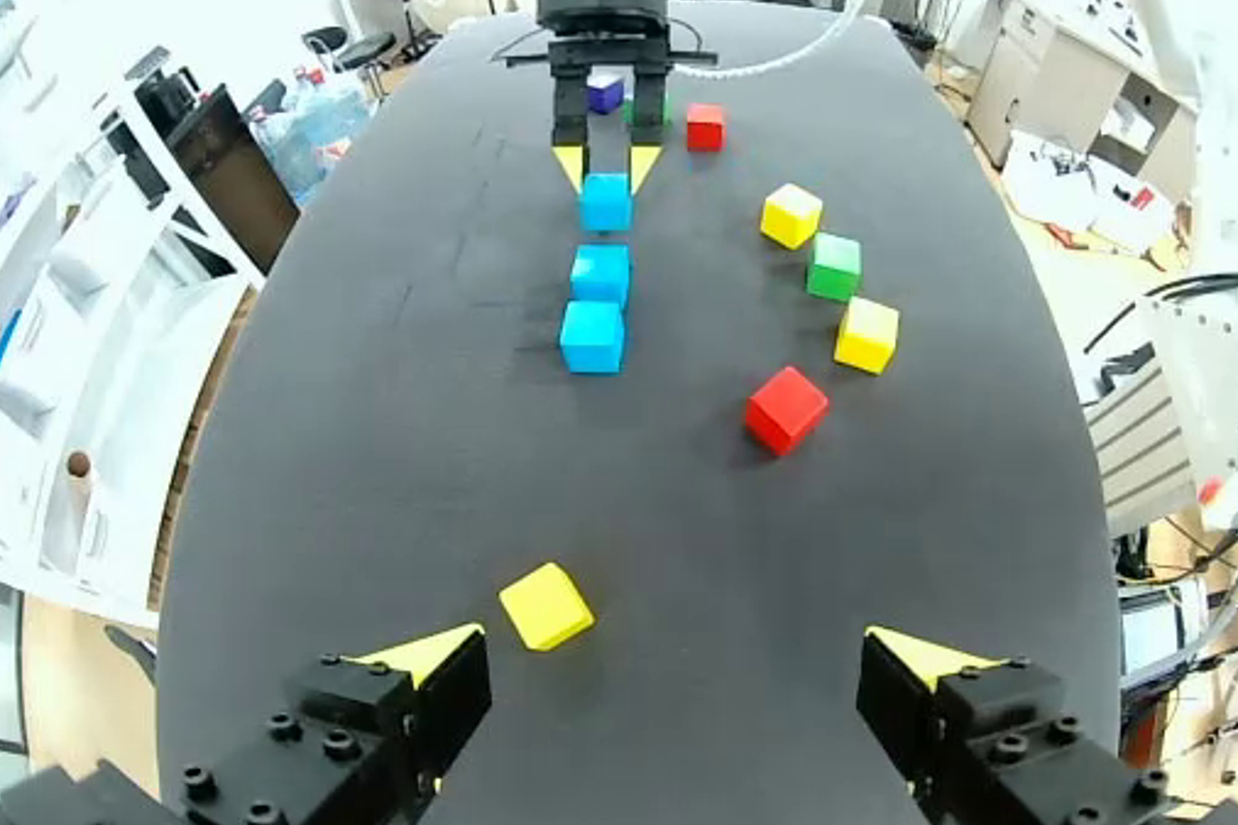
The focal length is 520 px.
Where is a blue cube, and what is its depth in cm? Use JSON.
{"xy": [590, 326], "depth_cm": 28.0}
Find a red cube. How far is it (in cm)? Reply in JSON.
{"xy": [786, 405], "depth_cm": 25.9}
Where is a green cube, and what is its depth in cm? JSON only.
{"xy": [835, 258], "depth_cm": 29.8}
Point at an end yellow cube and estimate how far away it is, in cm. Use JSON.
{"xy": [869, 331], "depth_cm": 27.4}
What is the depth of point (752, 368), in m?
0.300
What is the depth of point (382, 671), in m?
0.072
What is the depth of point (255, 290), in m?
1.316
